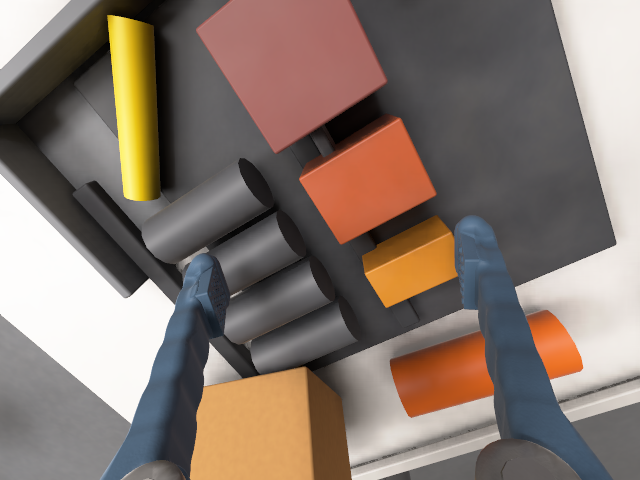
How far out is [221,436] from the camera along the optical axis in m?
0.221

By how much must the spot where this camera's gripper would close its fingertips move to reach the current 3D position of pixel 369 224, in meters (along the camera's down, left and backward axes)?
(-0.020, -0.020, -0.003)

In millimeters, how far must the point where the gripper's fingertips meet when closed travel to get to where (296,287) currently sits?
50

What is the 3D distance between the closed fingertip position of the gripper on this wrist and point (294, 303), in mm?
57

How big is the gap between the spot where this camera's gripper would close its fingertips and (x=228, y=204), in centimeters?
7.2

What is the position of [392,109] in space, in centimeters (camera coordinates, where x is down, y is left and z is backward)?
(-8.0, -4.5, -19.6)

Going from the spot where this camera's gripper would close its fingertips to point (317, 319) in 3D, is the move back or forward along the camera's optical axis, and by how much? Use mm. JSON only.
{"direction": "forward", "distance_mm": 56}

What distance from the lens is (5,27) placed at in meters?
0.198

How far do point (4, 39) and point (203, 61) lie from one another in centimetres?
13.1

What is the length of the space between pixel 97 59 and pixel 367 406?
357 millimetres

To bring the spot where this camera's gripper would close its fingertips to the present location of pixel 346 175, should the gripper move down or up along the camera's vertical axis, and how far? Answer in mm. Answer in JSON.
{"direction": "up", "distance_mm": 45}

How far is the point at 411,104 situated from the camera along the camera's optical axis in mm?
195

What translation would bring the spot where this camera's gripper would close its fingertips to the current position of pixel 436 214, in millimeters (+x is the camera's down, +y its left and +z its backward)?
(-29, -73, -46)

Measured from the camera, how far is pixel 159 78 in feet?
0.641

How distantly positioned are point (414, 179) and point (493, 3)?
10.6 centimetres

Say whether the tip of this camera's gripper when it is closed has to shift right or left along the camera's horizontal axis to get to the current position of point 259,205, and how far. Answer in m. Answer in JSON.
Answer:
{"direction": "left", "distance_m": 0.045}

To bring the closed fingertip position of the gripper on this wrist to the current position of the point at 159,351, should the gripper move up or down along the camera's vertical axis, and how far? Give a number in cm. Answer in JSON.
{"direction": "down", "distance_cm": 2.8}

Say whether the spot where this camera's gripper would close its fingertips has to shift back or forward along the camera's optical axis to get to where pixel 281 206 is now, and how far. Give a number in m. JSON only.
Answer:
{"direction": "forward", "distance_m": 0.049}

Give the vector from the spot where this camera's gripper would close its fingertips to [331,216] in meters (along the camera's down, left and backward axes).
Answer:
(-0.024, 0.002, -0.002)

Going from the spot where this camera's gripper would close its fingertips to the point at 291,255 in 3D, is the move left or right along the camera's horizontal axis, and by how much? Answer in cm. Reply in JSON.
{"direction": "left", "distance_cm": 2.7}
